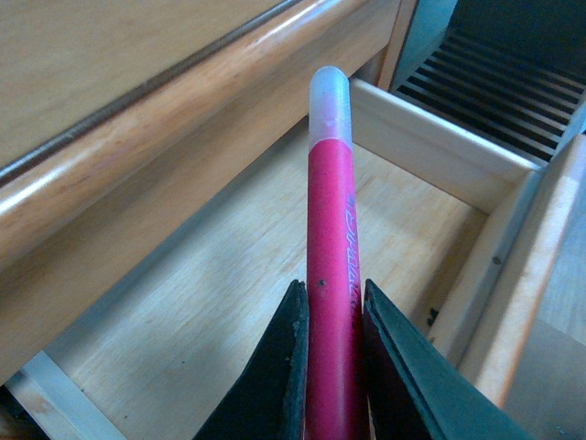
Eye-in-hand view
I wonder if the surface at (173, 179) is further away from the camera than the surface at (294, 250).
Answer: no
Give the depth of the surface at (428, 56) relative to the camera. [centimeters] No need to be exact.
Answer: 88 centimetres
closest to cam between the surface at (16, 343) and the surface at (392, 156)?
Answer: the surface at (16, 343)
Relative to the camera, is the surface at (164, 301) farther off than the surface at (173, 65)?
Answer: yes
